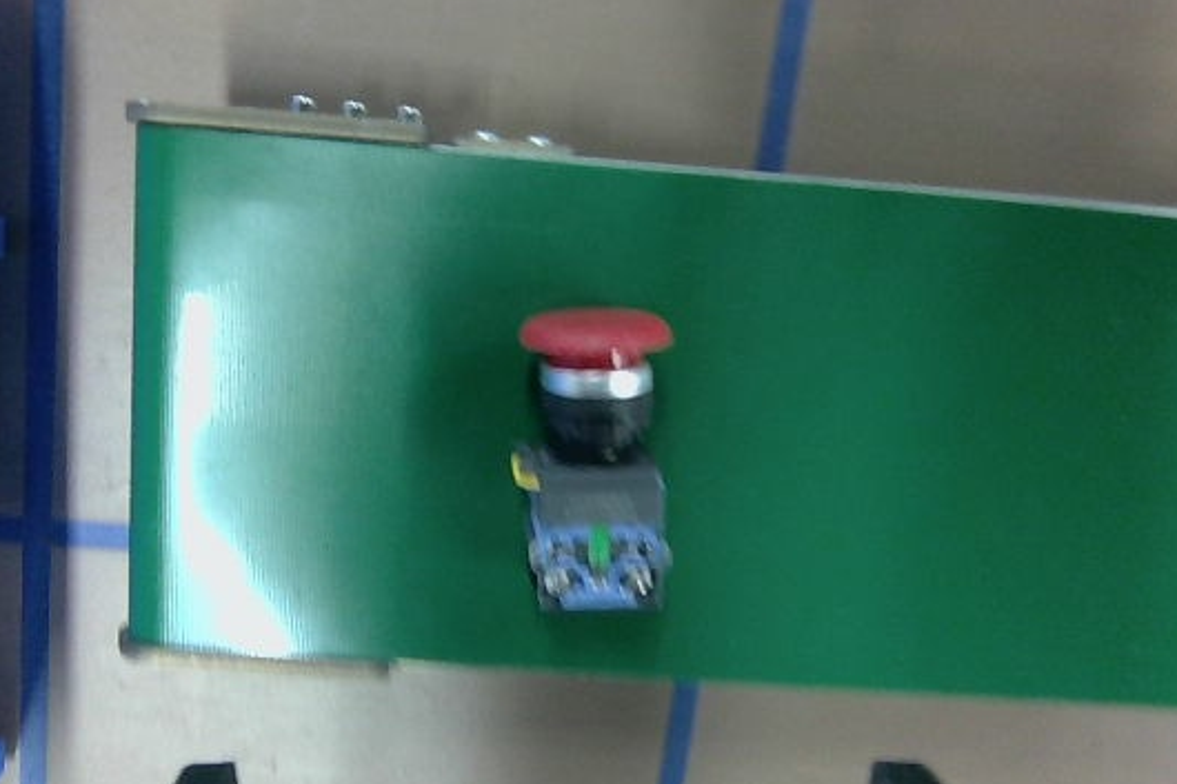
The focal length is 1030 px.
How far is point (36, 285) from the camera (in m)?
0.349
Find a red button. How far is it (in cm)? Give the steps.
Position in the image: (607, 340)
Edges: (520, 339), (671, 339)
Span in the image = 671 - 520 = 151 px
Actual span ≈ 4.2 cm
Depth = focal length · actual span / span in the image = 1030 · 4.2 / 151 = 28.6 cm
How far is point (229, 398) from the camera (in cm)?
28.9
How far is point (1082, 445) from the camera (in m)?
0.300
